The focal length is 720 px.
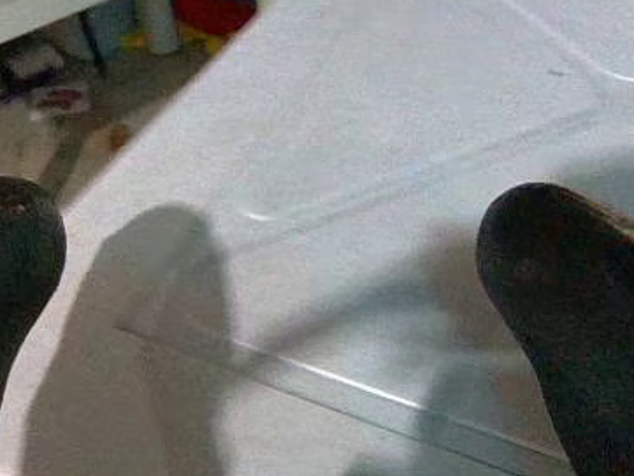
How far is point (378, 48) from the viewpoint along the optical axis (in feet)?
0.595

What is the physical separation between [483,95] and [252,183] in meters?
0.059

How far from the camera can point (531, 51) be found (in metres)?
0.178

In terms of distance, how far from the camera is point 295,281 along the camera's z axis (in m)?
0.124

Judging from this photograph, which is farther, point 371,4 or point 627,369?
point 371,4

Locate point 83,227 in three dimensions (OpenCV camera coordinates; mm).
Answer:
(-44, -2, 132)

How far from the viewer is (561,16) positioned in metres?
0.192

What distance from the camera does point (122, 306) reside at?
0.119m

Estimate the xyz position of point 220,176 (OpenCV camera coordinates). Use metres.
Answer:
(-0.020, -0.012, 0.143)

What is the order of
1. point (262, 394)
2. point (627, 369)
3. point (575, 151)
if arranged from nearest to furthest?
point (627, 369) → point (262, 394) → point (575, 151)

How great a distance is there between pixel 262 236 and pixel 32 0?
875 mm

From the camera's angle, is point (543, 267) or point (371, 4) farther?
point (371, 4)

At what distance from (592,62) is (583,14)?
0.026m

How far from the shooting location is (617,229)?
8.5cm

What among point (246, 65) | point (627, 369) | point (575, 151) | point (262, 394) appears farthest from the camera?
point (246, 65)

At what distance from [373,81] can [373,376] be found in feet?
0.266

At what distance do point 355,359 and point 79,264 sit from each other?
0.168 feet

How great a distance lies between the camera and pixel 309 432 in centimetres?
10.5

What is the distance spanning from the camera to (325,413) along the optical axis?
108mm

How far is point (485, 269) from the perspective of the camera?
0.101 meters

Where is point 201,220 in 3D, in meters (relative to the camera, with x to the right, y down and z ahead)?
(-0.022, -0.003, 0.133)

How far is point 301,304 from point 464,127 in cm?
5.9
